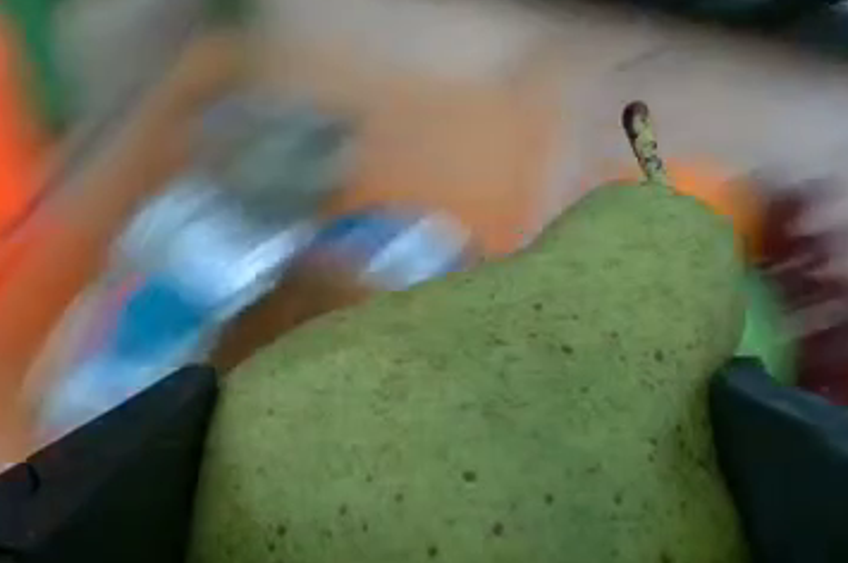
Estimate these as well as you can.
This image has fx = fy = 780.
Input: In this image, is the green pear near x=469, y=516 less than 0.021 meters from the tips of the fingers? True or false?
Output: False.
